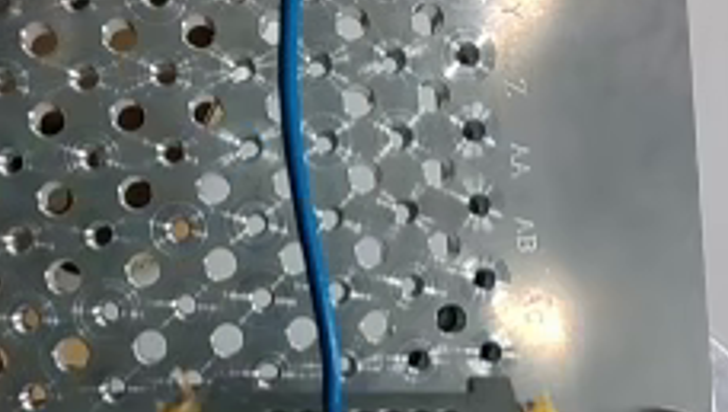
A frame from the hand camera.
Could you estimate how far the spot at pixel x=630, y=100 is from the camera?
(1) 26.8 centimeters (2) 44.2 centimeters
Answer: (1)
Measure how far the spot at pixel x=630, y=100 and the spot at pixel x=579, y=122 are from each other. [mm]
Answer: 16 millimeters
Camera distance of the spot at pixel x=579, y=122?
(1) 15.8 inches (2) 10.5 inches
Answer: (2)
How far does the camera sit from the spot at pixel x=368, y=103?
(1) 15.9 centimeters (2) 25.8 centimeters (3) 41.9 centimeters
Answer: (2)
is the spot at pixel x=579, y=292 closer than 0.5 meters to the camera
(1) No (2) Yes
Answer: (2)
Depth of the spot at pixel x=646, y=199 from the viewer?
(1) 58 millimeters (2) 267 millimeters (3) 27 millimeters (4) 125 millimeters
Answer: (2)
